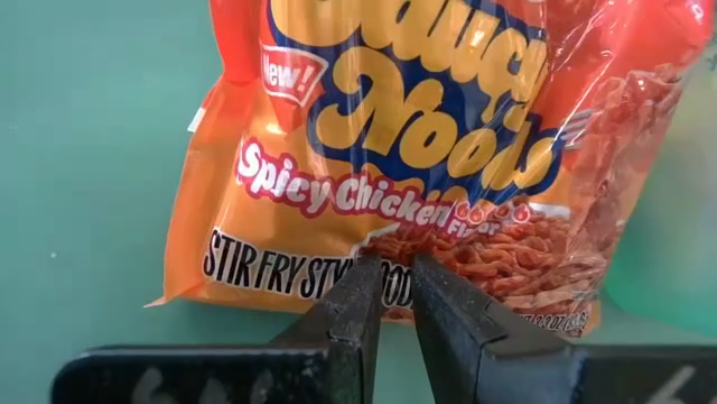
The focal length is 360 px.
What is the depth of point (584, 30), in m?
0.087
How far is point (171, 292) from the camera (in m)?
0.086
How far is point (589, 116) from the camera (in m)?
0.090
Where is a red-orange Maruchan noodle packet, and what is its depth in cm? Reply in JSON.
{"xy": [437, 127], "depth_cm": 8.5}
